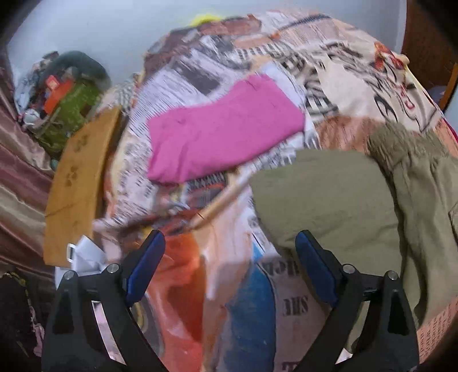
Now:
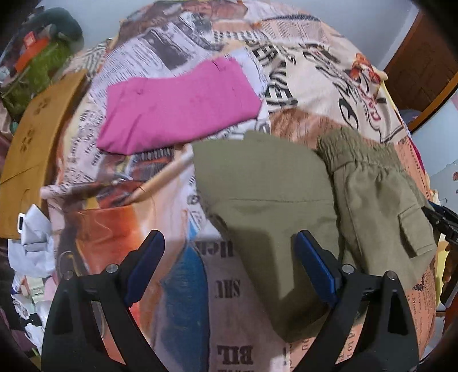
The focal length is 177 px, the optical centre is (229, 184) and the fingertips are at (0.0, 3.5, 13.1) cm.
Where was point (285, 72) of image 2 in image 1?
[318, 79]
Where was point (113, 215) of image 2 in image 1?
[173, 244]
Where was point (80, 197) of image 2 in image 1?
[135, 228]
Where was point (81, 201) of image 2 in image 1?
[137, 232]
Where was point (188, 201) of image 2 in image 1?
[249, 223]
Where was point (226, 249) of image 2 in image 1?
[293, 267]
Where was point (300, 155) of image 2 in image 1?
[353, 163]
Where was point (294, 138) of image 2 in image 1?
[342, 145]
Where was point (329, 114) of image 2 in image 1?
[369, 114]
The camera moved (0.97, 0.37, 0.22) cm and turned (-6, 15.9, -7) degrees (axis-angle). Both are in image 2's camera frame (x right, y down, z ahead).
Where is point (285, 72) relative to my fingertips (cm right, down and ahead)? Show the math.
Same point in image 1: (318, 79)
Lens distortion: too large to triangulate
Depth ~ 22.4 cm
Right of the camera ~ 8.7 cm
Down from the camera ~ -17.4 cm
Offset = (right, down, depth) - fingertips = (8.7, -17.4, 22.4) - (0.0, 3.5, 13.1) = (8.7, -20.9, 9.3) cm
Between the fingers? no
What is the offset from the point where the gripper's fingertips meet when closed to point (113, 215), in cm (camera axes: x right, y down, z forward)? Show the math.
Same point in image 1: (173, 244)
Lens distortion: too large to triangulate
Depth ~ 17.4 cm
Right of the camera ~ -13.8 cm
Down from the camera ~ 3.7 cm
Offset = (right, down, depth) - fingertips = (-13.8, 3.7, 17.4) - (0.0, 3.5, 13.1) = (-13.8, 0.2, 4.3) cm
Between the fingers? no
